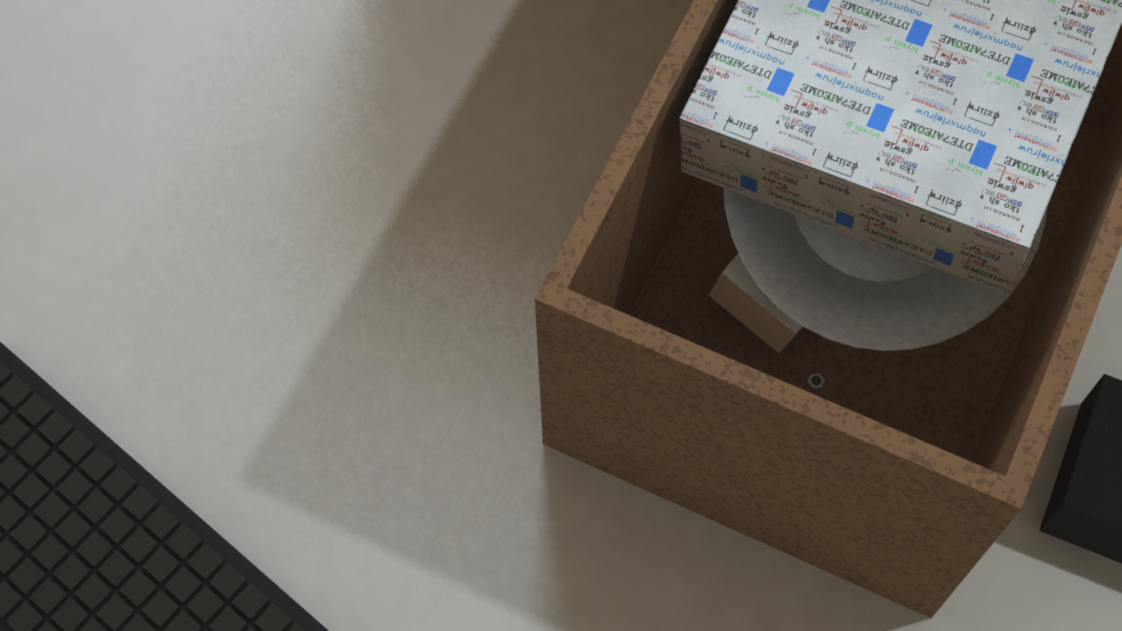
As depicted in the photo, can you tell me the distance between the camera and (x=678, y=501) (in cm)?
101.6

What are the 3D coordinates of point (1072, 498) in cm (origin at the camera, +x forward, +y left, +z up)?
(96.7, -30.1, -10.7)

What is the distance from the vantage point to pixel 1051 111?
0.871m

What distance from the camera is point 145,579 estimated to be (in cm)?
98.8

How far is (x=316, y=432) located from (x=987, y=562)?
425 millimetres

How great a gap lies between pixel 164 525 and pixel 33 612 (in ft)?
0.296

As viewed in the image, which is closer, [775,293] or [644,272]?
[775,293]

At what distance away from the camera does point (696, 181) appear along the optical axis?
111.1cm

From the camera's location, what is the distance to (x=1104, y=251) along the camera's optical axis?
84.6 centimetres

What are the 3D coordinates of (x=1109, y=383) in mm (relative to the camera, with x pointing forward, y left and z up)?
(996, -332, -41)

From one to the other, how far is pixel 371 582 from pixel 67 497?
0.636ft

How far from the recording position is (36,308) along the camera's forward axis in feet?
3.544

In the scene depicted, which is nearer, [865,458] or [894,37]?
[865,458]

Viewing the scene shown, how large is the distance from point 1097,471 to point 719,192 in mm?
305

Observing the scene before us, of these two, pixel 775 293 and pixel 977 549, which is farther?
pixel 775 293

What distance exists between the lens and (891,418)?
3.413ft

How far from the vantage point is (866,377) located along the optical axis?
1.052 m

